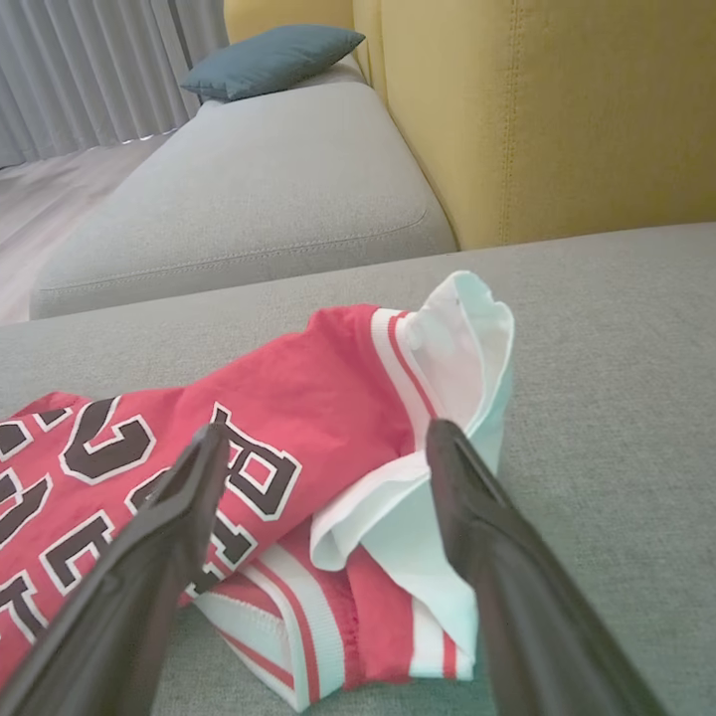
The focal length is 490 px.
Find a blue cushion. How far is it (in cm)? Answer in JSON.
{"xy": [269, 56], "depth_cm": 144.6}
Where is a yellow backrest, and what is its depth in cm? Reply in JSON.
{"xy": [607, 109], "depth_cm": 42.1}
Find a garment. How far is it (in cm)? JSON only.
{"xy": [320, 399], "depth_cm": 20.2}
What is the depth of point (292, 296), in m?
0.379
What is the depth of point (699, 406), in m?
0.222
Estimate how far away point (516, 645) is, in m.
0.065
